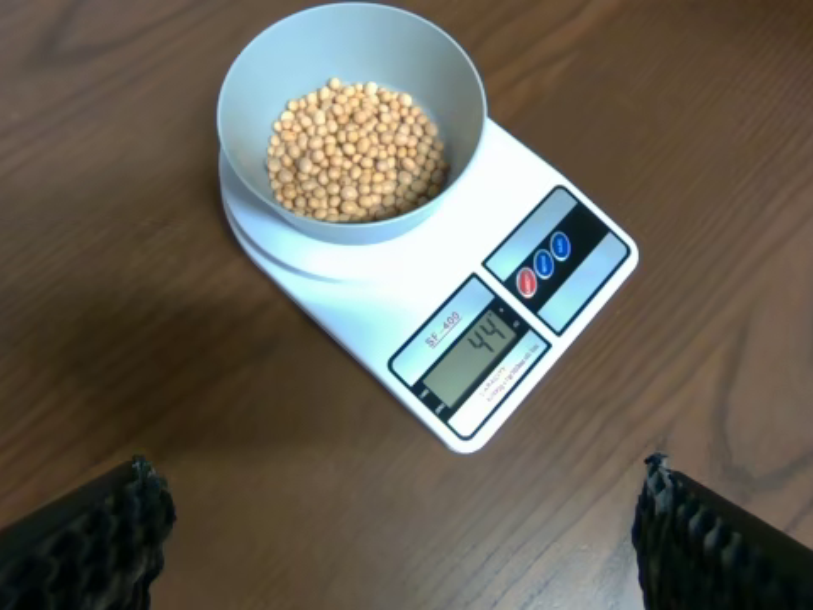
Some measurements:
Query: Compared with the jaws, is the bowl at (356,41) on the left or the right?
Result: left
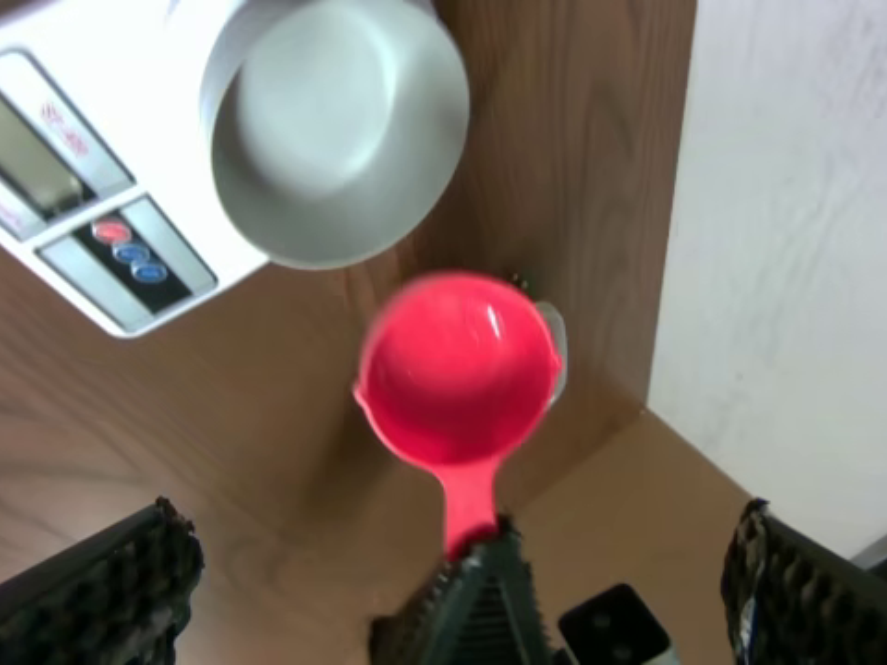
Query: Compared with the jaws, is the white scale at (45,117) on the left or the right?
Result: left
